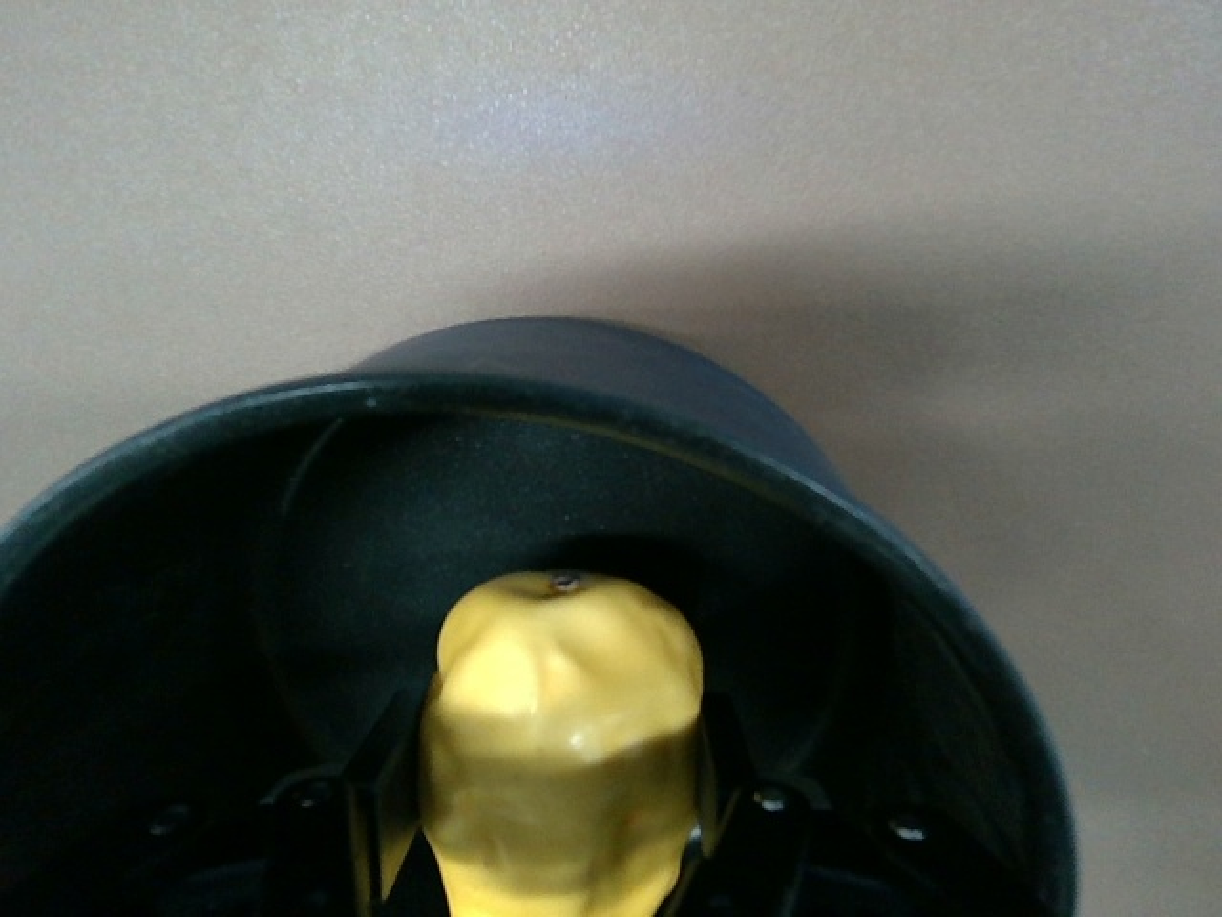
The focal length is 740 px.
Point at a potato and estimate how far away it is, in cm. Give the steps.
Location: (558, 734)
Edge pixels: (421, 745), (695, 745)
Span in pixels = 695 - 421 = 274 px
Physical span: about 5.1 cm
Distance from the camera = focal length * physical span / span in pixels = 740 * 5.1 / 274 = 13.8 cm
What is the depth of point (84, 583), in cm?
12.1
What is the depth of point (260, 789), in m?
0.176
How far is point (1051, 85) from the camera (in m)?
0.144
